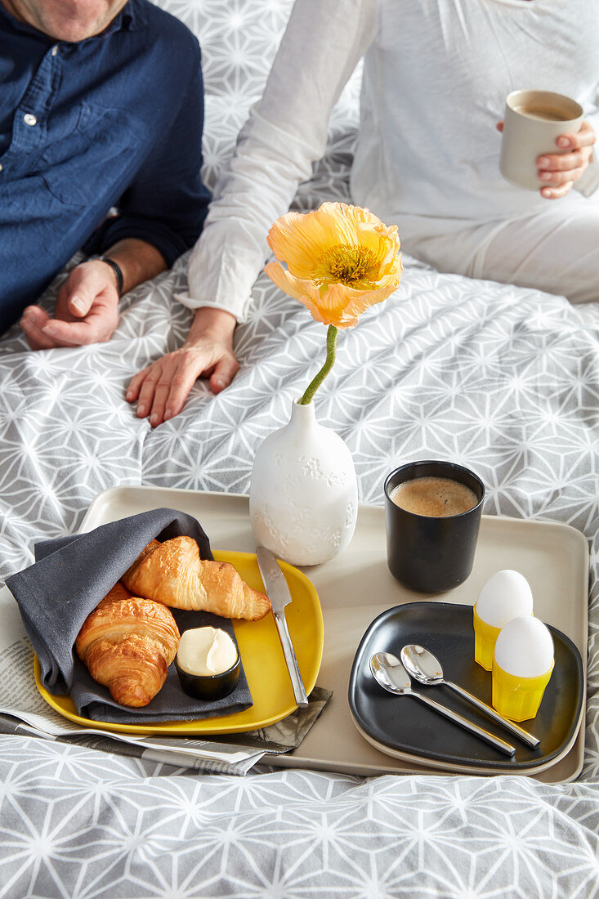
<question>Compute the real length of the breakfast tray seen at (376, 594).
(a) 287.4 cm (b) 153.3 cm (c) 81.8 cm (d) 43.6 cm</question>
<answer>d</answer>
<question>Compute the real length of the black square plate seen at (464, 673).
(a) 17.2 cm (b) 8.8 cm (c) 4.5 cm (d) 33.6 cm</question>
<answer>a</answer>
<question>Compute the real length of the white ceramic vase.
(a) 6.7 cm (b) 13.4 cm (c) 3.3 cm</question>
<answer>b</answer>
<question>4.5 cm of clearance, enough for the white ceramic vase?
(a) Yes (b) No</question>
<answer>b</answer>
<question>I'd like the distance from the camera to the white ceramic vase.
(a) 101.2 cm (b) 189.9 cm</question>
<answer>a</answer>
